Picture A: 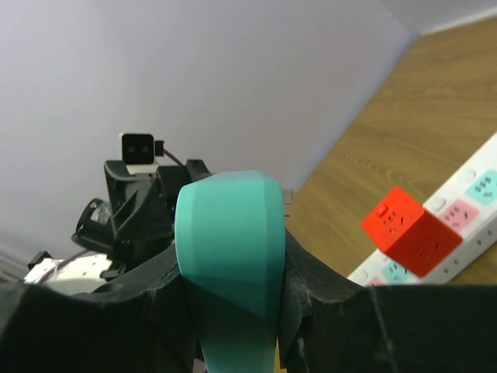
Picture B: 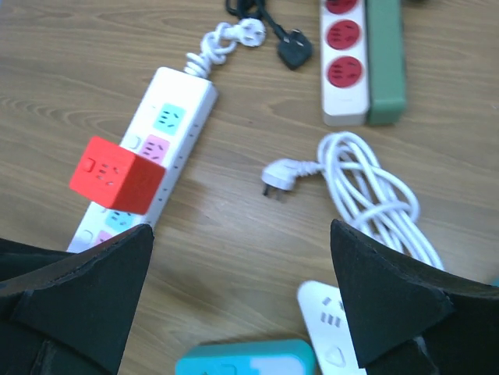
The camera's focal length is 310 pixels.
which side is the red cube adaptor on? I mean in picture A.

right

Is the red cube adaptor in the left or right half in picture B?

left

